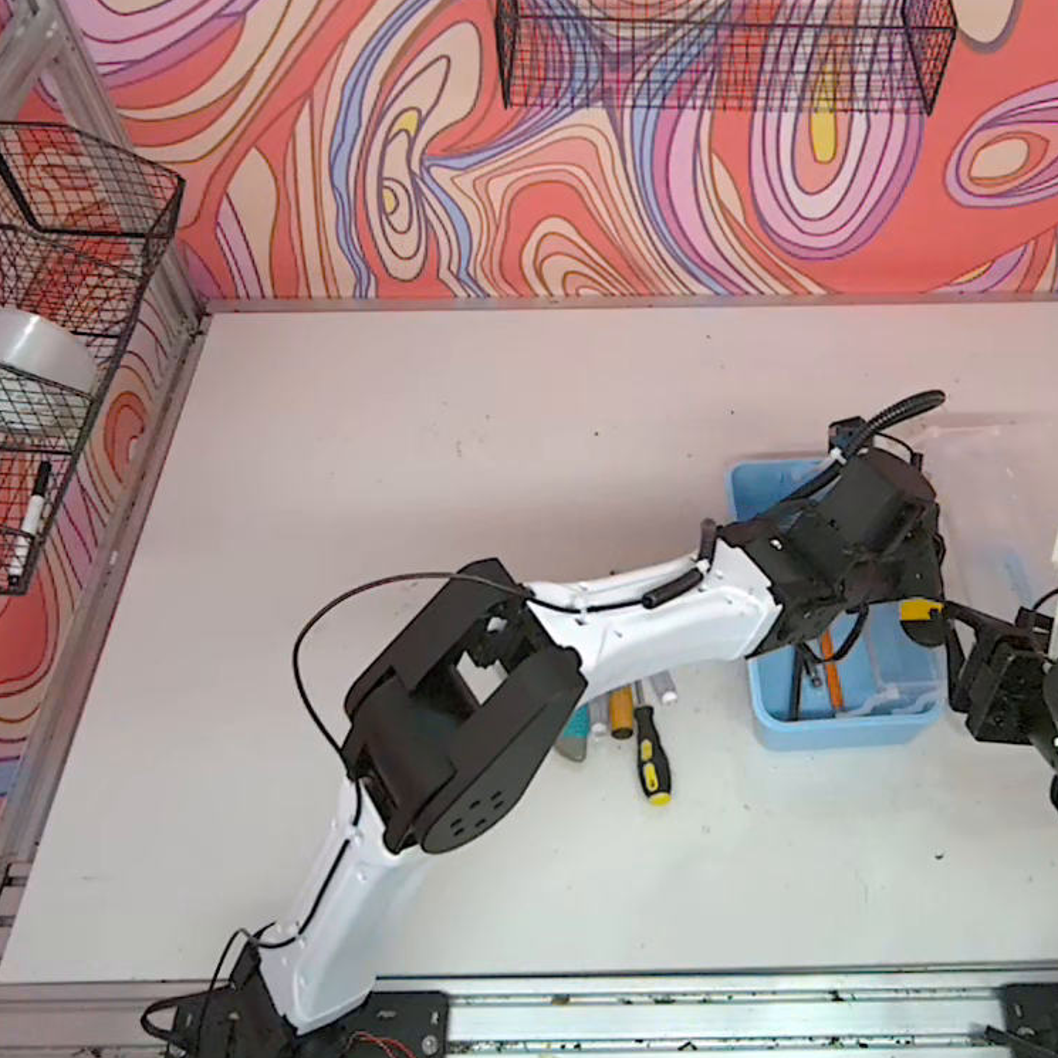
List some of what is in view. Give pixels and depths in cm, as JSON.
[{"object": "grey tape roll", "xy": [23, 377], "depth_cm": 71.2}]
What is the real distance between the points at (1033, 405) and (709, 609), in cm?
67.2
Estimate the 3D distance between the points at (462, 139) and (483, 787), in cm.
76.7
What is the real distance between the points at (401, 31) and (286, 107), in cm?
15.6
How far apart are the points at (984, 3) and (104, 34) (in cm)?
85.2
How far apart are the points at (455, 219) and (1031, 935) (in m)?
0.900
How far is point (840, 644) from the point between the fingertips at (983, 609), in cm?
12.0
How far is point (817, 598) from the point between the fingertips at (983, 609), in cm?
12.9
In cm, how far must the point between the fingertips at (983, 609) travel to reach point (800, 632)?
14.0
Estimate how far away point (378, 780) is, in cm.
55.5
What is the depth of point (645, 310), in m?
1.275
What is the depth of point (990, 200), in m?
1.177
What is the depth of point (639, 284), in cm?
127.3
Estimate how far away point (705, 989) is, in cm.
77.7
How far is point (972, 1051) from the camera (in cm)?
76.4
